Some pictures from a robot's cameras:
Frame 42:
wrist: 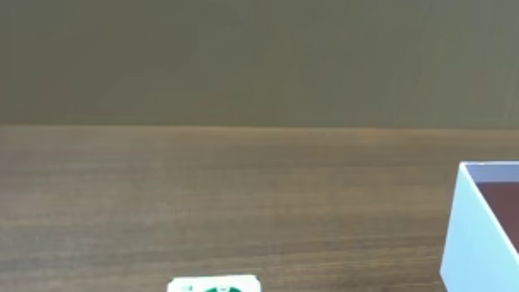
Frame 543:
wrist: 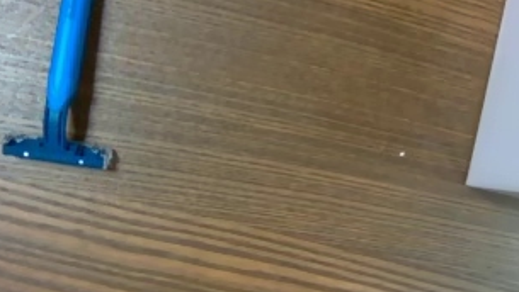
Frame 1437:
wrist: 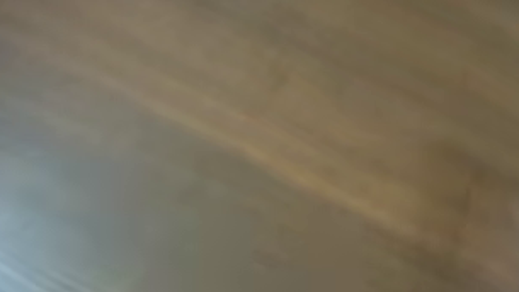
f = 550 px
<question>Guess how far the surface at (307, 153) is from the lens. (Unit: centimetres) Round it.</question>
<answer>39</answer>
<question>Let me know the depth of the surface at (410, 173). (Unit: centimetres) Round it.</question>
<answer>40</answer>
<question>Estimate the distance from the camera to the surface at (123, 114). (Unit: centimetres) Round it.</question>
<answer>38</answer>
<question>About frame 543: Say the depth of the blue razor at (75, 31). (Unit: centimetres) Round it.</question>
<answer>26</answer>
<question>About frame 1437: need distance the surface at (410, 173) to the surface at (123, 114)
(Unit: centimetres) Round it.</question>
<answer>20</answer>
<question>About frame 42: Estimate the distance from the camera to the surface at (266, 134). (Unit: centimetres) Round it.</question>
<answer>61</answer>
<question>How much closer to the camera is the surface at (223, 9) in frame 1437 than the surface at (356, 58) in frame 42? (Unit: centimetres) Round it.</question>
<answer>12</answer>
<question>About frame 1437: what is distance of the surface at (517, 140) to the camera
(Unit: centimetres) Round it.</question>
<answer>46</answer>
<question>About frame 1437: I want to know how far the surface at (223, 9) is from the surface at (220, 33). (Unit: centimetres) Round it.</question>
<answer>3</answer>
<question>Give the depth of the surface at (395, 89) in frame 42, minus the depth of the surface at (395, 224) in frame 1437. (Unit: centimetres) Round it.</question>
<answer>24</answer>
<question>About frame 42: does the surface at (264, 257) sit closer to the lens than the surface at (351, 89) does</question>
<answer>Yes</answer>
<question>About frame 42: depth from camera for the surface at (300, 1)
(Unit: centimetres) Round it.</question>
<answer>57</answer>
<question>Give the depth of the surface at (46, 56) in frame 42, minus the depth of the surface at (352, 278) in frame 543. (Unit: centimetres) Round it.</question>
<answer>33</answer>
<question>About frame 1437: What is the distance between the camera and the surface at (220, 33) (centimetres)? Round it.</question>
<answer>45</answer>
